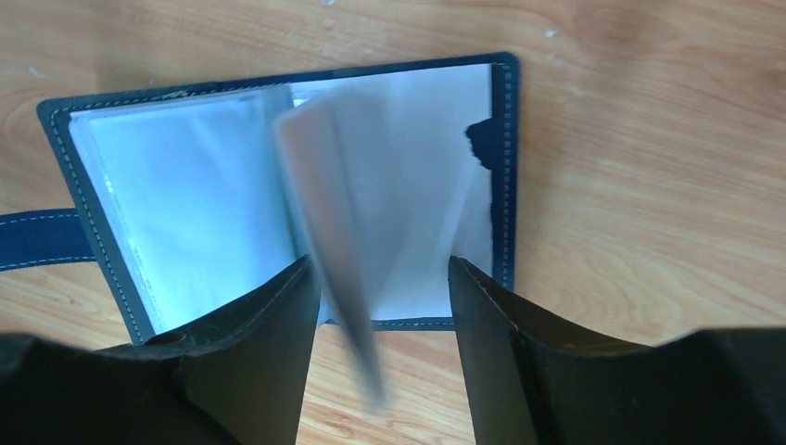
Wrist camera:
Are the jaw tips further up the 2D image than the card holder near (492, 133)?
no
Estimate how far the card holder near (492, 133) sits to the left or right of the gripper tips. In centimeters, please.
4.0 to the right
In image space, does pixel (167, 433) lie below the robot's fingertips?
yes
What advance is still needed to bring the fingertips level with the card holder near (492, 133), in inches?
0.9
